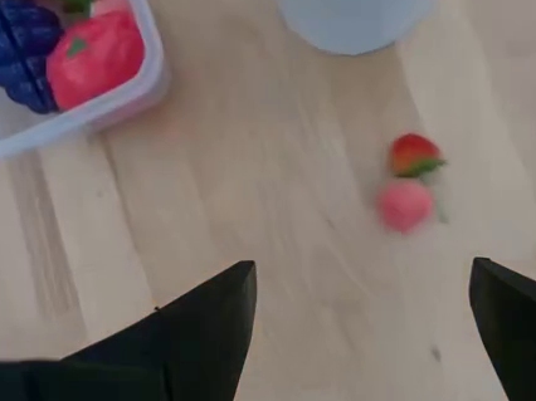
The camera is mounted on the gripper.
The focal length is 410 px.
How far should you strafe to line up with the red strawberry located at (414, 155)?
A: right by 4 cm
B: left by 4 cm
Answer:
A: right by 4 cm
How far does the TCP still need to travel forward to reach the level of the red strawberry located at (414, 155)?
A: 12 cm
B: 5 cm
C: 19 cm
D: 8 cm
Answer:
A: 12 cm
